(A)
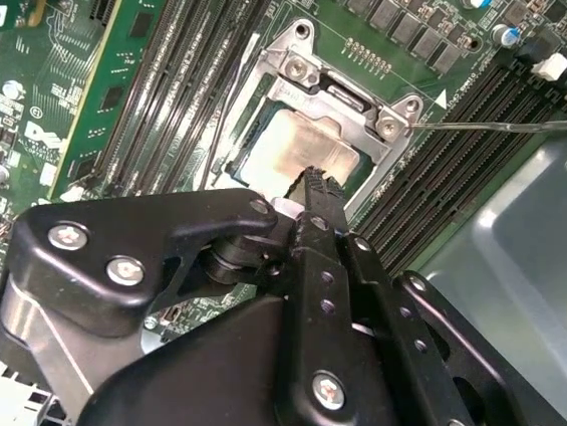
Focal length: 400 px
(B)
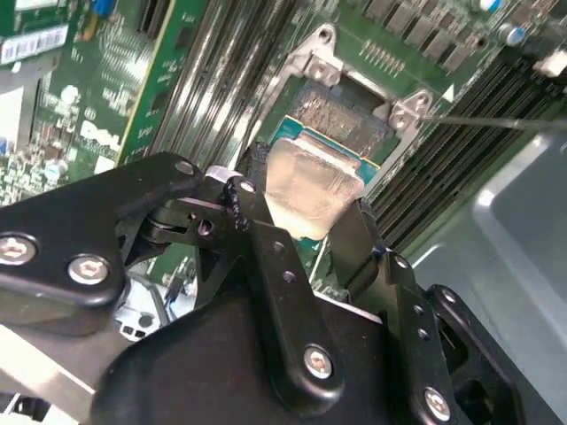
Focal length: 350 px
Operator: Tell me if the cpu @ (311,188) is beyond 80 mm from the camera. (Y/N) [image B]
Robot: Y
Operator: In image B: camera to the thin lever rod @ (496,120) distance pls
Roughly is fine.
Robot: 172 mm
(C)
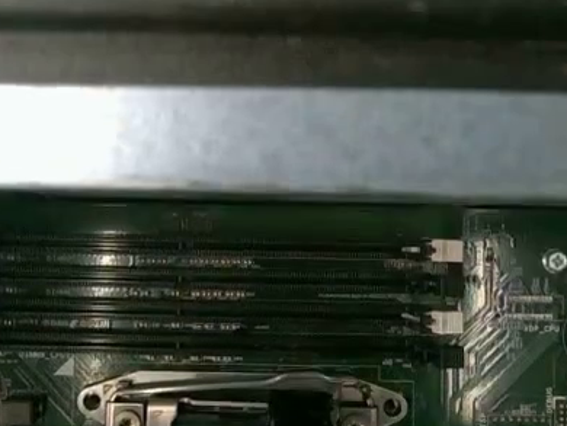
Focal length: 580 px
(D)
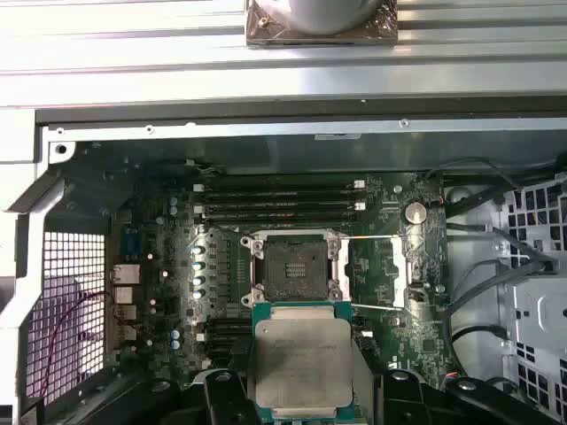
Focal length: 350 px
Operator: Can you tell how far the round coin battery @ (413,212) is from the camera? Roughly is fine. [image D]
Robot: 328 mm
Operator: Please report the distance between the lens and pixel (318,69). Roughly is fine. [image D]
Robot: 366 mm
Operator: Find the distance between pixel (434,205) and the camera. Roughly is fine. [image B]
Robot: 201 mm
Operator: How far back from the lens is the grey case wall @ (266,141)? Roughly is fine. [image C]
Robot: 36 mm
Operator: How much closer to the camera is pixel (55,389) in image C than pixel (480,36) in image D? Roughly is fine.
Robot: 185 mm
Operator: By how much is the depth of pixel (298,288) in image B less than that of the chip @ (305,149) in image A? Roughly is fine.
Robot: 97 mm
